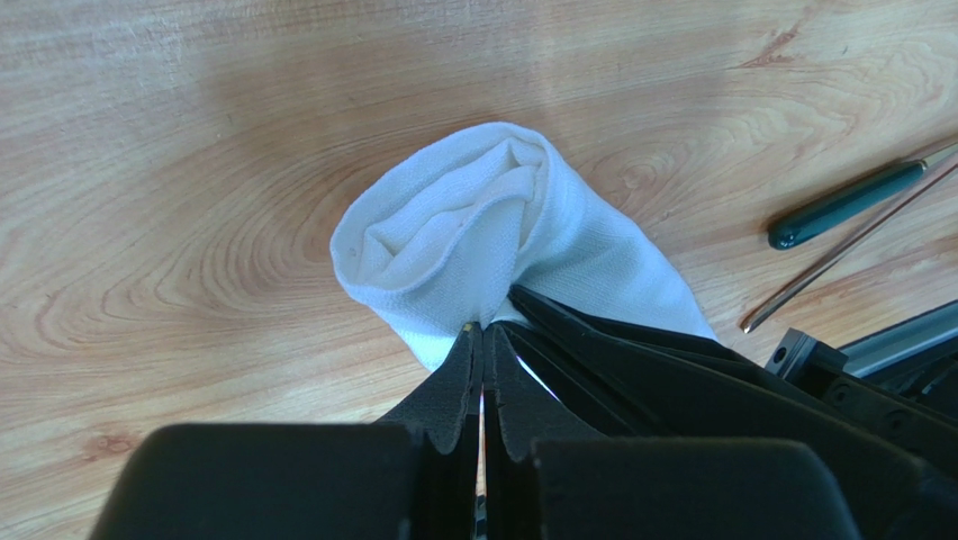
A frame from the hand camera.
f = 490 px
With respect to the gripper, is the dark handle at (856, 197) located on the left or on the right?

right

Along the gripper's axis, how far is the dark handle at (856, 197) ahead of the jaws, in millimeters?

89

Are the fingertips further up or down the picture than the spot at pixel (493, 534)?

Up

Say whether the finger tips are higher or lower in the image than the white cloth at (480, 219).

Lower

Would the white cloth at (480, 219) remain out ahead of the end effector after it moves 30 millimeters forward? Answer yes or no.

No

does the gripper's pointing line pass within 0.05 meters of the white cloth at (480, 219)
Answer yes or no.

Yes

